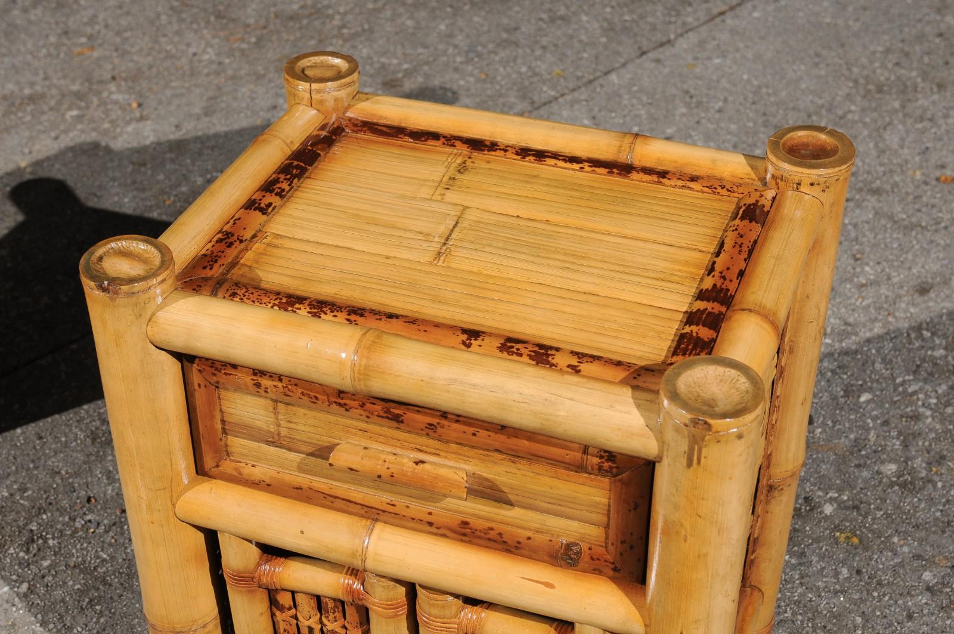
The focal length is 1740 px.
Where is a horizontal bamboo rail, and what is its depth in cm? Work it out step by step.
Position in the image: (411, 371)
Edges: (152, 318), (648, 425)
Size in the image = sqrt((648 - 152)**2 + (425 - 318)**2) = 507 px
Real size ~ 37.6 cm
Depth = focal length * real size / size in the image = 1740 * 37.6 / 507 = 129.0 cm
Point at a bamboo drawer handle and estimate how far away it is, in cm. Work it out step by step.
Position in the image: (400, 470)
Edges: (331, 452), (467, 486)
Size in the image = sqrt((467 - 331)**2 + (486 - 452)**2) = 140 px
Real size ~ 11.0 cm
Depth = focal length * real size / size in the image = 1740 * 11.0 / 140 = 136.7 cm
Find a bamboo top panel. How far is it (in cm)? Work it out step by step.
Position in the image: (491, 244)
Edges: (227, 225), (708, 268)
Size in the image = sqrt((708 - 227)**2 + (268 - 225)**2) = 483 px
Real size ~ 40.8 cm
Depth = focal length * real size / size in the image = 1740 * 40.8 / 483 = 147.0 cm
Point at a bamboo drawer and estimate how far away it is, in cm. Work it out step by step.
Position in the image: (424, 470)
Edges: (191, 405), (645, 527)
Size in the image = sqrt((645 - 191)**2 + (527 - 405)**2) = 470 px
Real size ~ 37.2 cm
Depth = focal length * real size / size in the image = 1740 * 37.2 / 470 = 137.7 cm
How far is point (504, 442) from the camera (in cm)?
133.0
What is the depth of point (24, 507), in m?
1.867
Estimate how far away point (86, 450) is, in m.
1.945
